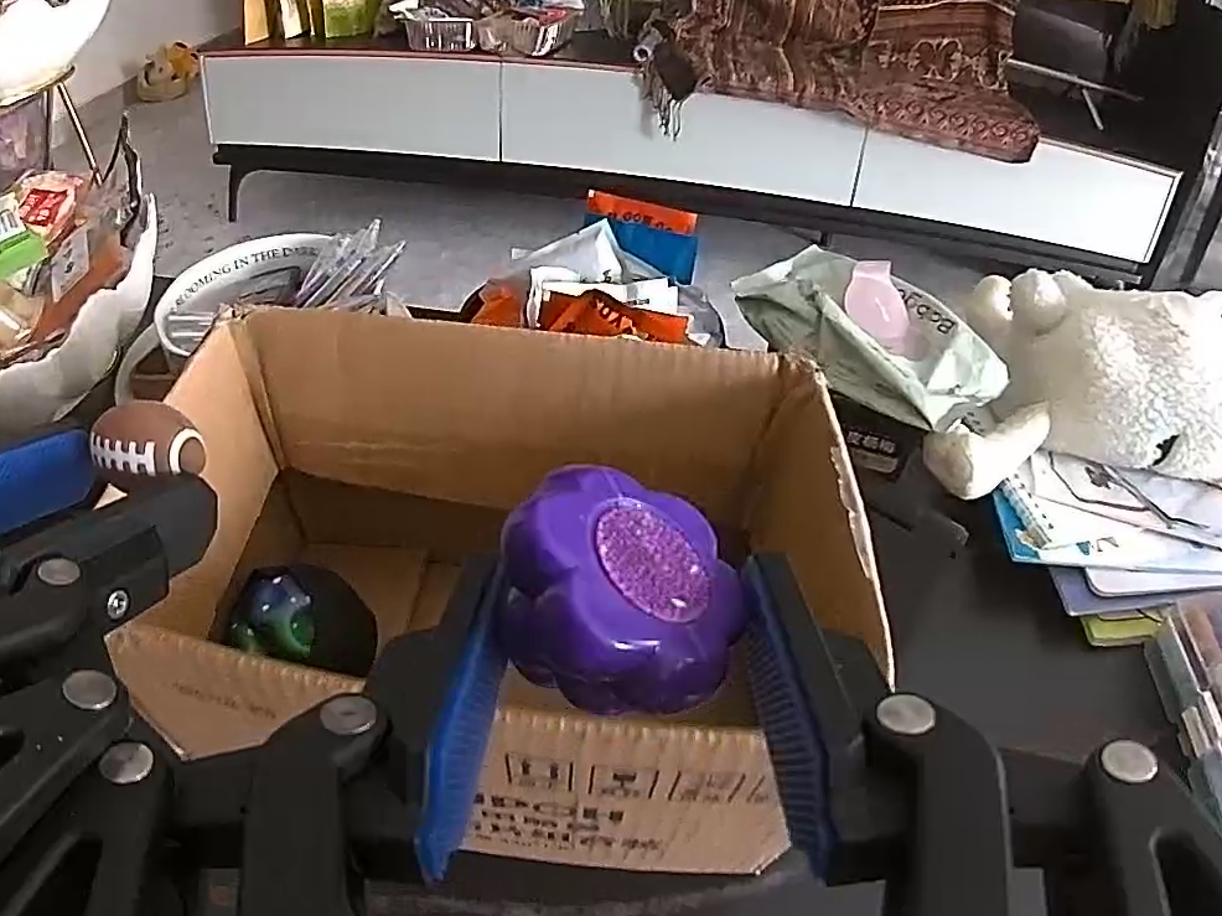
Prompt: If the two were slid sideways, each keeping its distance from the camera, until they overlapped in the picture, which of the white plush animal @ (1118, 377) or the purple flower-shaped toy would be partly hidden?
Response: The white plush animal.

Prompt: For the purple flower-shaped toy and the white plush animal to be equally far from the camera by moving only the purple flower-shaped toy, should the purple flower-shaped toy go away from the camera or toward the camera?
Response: Away from the camera.

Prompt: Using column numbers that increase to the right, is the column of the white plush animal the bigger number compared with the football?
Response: Yes.

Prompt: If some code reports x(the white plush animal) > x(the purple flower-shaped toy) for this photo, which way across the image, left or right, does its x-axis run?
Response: Right.

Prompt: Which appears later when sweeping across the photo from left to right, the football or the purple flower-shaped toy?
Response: The purple flower-shaped toy.

